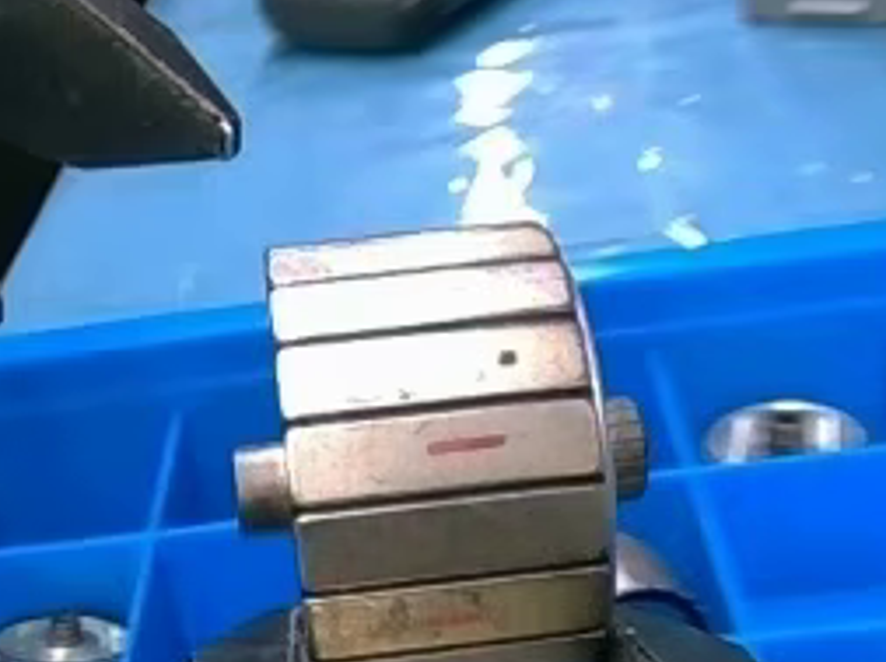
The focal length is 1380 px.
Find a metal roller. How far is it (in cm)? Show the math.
Location: (453, 467)
Opposite edges: (235, 486), (642, 440)
Apparent span = sqrt((642 - 235)^2 + (486 - 440)^2) = 410 px
Physical span: about 3.1 cm
Depth = focal length * physical span / apparent span = 1380 * 3.1 / 410 = 10.4 cm
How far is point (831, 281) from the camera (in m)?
0.285
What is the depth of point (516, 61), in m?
0.586
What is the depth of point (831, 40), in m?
0.547
